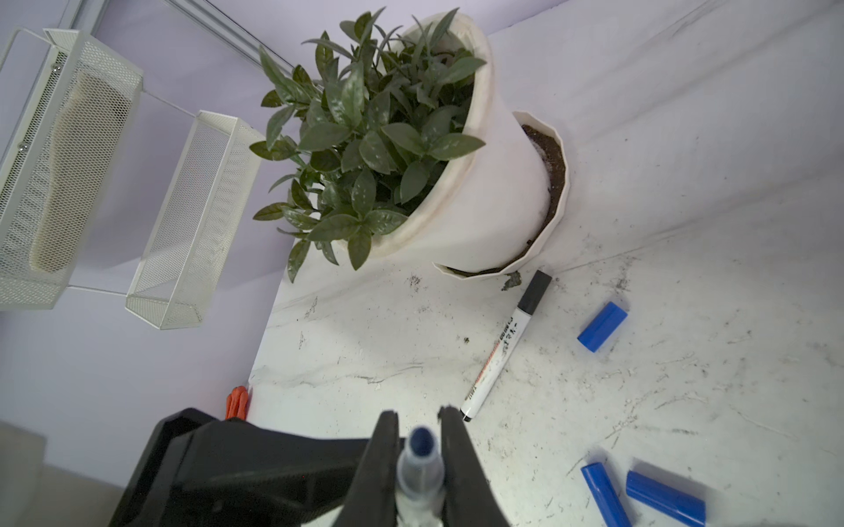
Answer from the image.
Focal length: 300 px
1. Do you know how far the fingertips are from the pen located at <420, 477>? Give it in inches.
Approx. 1.2 in
